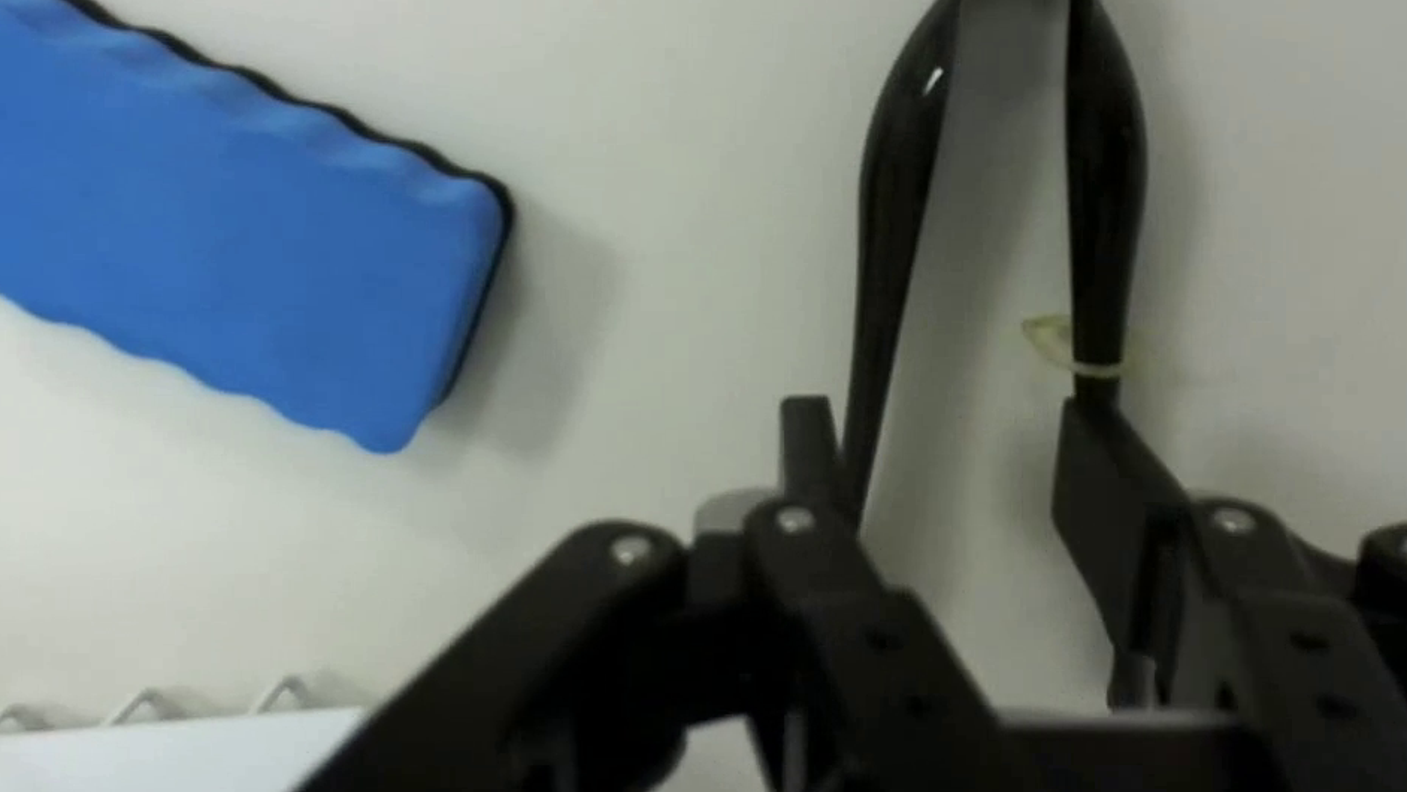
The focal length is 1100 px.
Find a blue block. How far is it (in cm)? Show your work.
Position in the image: (176, 199)
Endpoints: (100, 337), (213, 61)
Size in the image = √((213 − 100)² + (337 − 61)²) = 298 px
Actual size ≈ 5.3 cm
Distance from the camera = focal length × actual size ÷ size in the image = 1100 × 5.3 ÷ 298 = 19.6 cm
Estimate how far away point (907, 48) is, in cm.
18.3
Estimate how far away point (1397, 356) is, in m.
0.20
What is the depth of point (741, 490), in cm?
22.3
